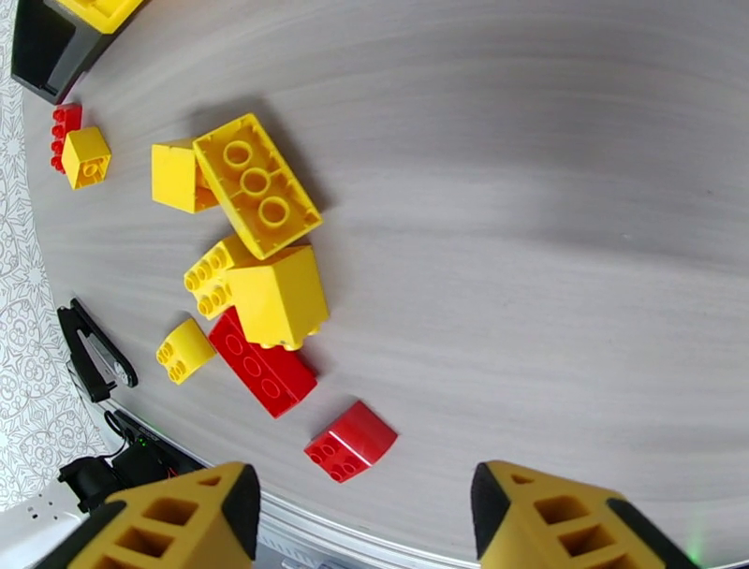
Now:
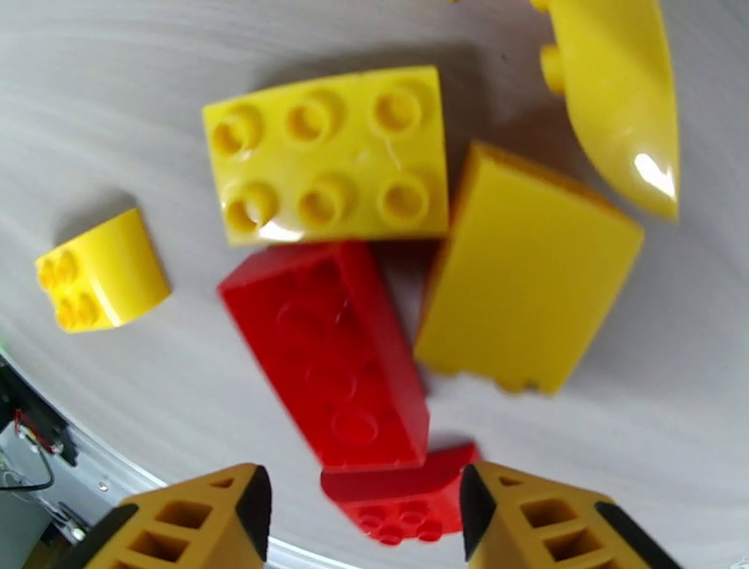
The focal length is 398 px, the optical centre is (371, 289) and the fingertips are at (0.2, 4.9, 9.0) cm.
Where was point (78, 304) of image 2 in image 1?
[176, 367]
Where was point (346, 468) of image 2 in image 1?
[281, 416]
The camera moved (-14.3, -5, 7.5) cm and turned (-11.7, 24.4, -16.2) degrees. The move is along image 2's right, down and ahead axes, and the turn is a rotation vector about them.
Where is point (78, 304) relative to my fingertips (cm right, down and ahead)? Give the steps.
Same point in image 1: (176, 367)
Lens distortion: small
Corrected for the turn = (176, 367) rotated by (11.7, -24.4, 16.2) degrees = (-117, 188)
Parallax in x = -117 - 78 = -195 px
Pixels from centre = -117 - 371 = -488 px
Depth = (focal length * move right - pixels from centre * move ahead) / parallax = (398 * (-14.3) - (-488) * 7.5) / (-195) = (-5691.4 - (-3660)) / (-195) = -2031.4 / (-195) = 10.4 cm
Right of the camera ~ -9.9 cm
Down from the camera ~ 0.5 cm
Offset = (right, down, depth) - fingertips = (-9.9, 0.5, 10.4) - (0.2, 4.9, 9.0) = (-10.1, -4.4, 1.4) cm
Between the fingers? no
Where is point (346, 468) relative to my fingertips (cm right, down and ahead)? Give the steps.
Same point in image 1: (281, 416)
Lens distortion: small
Corrected for the turn = (281, 416) rotated by (11.7, -24.4, 16.2) degrees = (51, 287)
Parallax in x = 51 - 346 = -295 px
Pixels from centre = 51 - 371 = -320 px
Depth = (focal length * move right - pixels from centre * move ahead) / parallax = (398 * (-14.3) - (-320) * 7.5) / (-295) = (-5691.4 - (-2400)) / (-295) = -3291.4 / (-295) = 11.2 cm
Right of the camera ~ -0.8 cm
Down from the camera ~ 5.5 cm
Offset = (right, down, depth) - fingertips = (-0.8, 5.5, 11.2) - (0.2, 4.9, 9.0) = (-1.0, 0.6, 2.2) cm
Between the fingers? no
